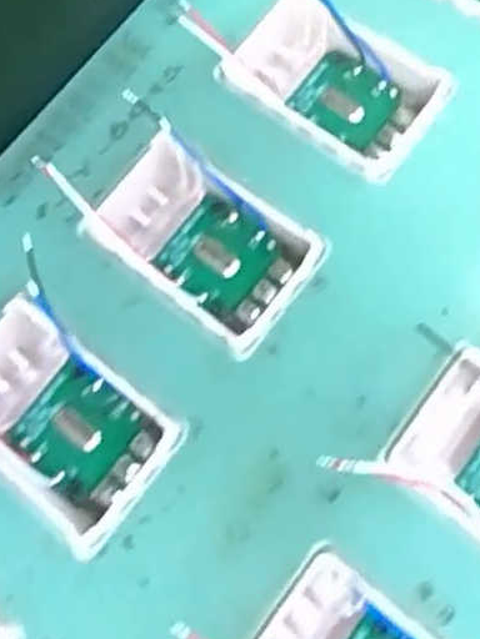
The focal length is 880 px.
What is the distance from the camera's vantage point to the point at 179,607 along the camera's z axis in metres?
0.118

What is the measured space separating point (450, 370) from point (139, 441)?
46mm

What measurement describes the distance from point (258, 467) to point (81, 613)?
1.12 inches

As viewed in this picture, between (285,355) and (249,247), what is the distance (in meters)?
0.021

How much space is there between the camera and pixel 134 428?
13.3cm

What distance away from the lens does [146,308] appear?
130 mm

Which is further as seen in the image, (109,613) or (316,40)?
(316,40)

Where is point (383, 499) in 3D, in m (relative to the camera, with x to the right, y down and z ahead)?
(0.019, 0.023, 0.117)

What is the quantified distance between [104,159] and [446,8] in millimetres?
59

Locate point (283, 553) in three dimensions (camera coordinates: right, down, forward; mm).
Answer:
(6, 29, 118)

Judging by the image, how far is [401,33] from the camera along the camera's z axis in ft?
0.437

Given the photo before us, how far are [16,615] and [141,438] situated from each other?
2.7 centimetres

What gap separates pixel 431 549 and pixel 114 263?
0.059 meters

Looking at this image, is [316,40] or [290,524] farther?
[316,40]

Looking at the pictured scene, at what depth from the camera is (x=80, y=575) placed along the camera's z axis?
12.2 centimetres

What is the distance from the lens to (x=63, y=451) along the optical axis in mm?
134

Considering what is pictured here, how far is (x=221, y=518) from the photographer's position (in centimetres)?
12.0

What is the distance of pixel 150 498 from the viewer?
0.400 ft

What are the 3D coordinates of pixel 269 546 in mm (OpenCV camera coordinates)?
(4, 29, 118)

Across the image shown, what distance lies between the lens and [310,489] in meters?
0.119
